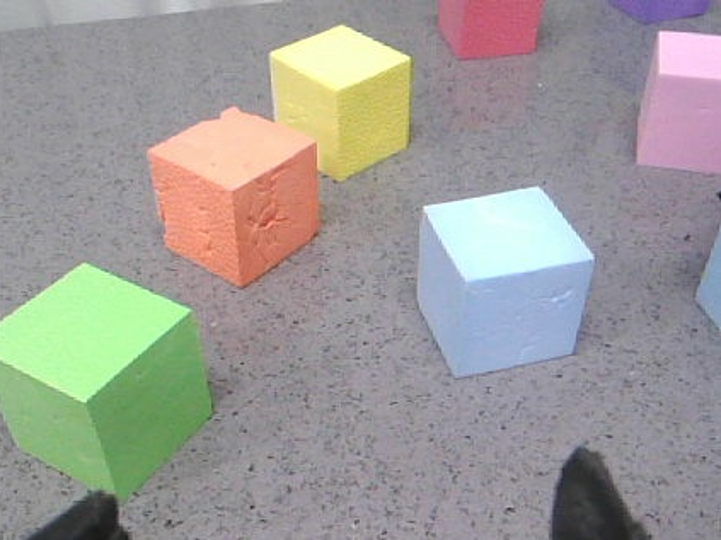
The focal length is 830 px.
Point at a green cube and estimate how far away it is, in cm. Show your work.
Pixel: (92, 367)
Edge pixels: (41, 293), (167, 461)
Apparent size = sqrt((167 - 41)^2 + (461 - 293)^2) = 210 px
Real size ≈ 8.5 cm
Distance = focal length * real size / apparent size = 830 * 8.5 / 210 = 33.6 cm
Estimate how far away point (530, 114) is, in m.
0.564
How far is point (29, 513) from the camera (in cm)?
33.7
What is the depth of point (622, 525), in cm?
9.9
